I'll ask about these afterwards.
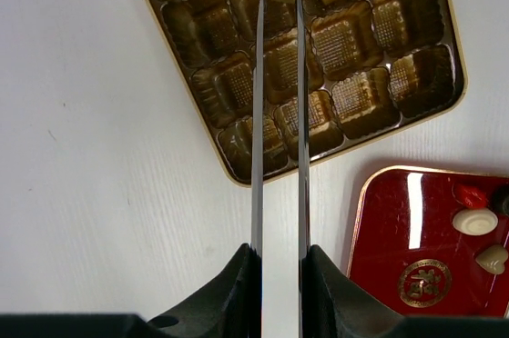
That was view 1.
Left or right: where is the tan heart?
right
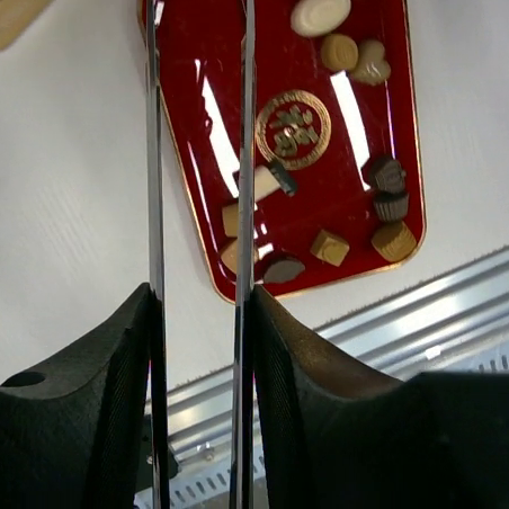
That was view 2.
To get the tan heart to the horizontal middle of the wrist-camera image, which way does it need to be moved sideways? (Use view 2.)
left
